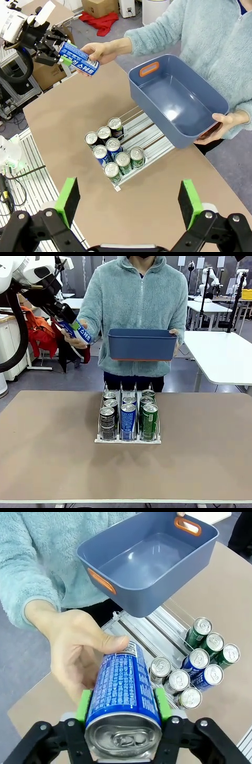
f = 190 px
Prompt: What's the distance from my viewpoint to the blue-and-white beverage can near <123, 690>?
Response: 11.6 cm

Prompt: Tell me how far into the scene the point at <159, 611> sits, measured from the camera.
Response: 64.2 cm

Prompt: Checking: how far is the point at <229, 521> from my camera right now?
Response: 224.7 cm

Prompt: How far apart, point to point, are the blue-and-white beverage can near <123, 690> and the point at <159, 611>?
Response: 55.3 cm

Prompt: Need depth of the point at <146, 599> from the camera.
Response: 31.3 cm

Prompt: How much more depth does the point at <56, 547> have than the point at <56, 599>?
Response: 10.7 cm

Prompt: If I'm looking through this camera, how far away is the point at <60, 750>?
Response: 9.4 cm

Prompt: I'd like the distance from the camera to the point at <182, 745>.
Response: 9.7 cm

